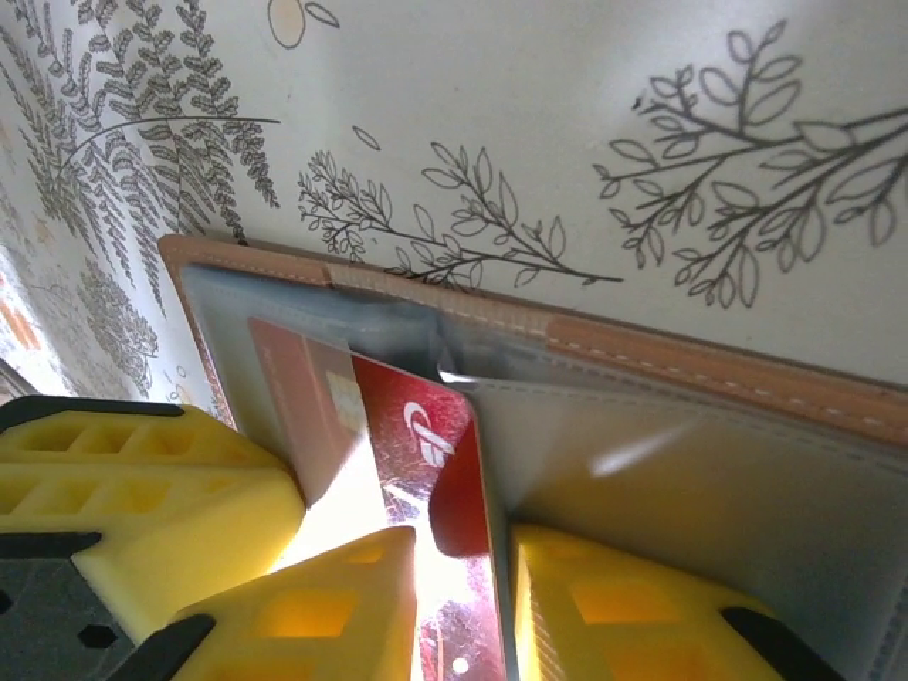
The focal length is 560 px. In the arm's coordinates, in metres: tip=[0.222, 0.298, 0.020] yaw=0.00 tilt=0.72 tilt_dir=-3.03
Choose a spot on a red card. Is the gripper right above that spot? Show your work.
Red card: pixel (443, 475)
Spot straight below the gripper: (465, 551)
Error right in the image: about -0.004 m
Error up in the image: about 0.015 m
Image right, in the arm's axes = (cos(yaw), sin(yaw)) = (cos(0.00), sin(0.00)) = (1.000, 0.000)
Image up, in the arm's axes = (-sin(yaw), cos(yaw)) = (0.000, 1.000)
Move = error right * image right + error up * image up = -0.004 * (1.000, 0.000) + 0.015 * (0.000, 1.000) = (-0.004, 0.015) m
Target = tip + move = (0.222, 0.298) + (-0.004, 0.015) = (0.218, 0.313) m
Length of the move = sqrt((-0.004)^2 + 0.015^2) = 0.016 m
Lined up (within 0.02 m)? 0.016 < 0.02, so yes
